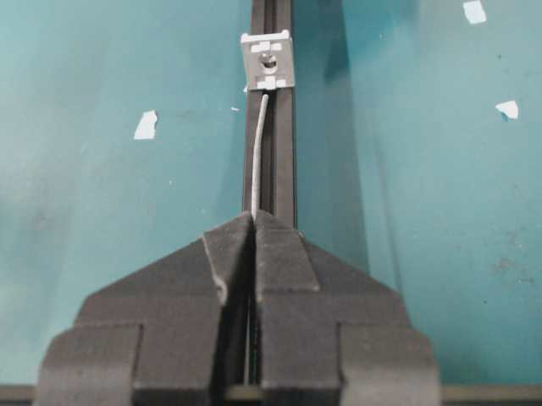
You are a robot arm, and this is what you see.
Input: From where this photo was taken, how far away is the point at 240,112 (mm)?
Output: about 279 mm
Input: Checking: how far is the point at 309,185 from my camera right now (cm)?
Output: about 25.0 cm
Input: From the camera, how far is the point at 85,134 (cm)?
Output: about 28.3 cm
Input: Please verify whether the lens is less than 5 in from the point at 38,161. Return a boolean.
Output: false
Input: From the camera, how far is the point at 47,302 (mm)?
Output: about 234 mm
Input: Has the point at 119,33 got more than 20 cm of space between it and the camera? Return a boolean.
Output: true
